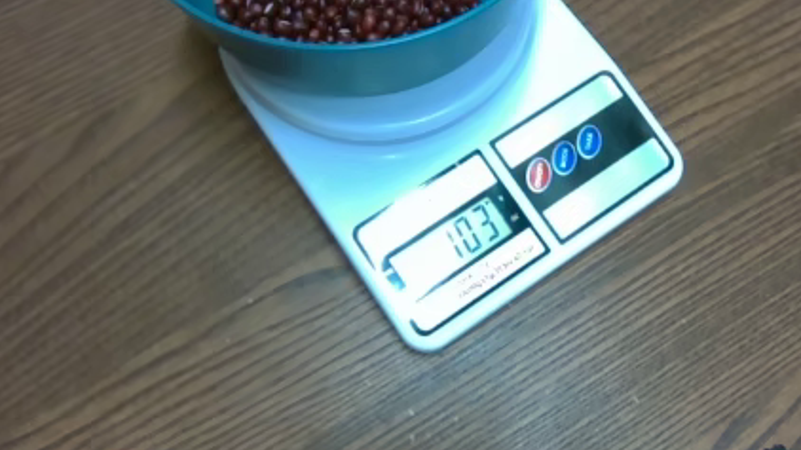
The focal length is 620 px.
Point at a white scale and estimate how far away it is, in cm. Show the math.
Pixel: (469, 175)
Edge pixels: (318, 210), (586, 31)
Apparent size = √((586 − 318)² + (210 − 31)²) = 322 px
True size ≈ 15.0 cm
Distance from the camera = focal length × true size ÷ apparent size = 620 × 15.0 ÷ 322 = 28.9 cm
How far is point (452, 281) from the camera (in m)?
0.263
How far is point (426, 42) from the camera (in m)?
0.202
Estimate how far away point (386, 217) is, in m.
0.265
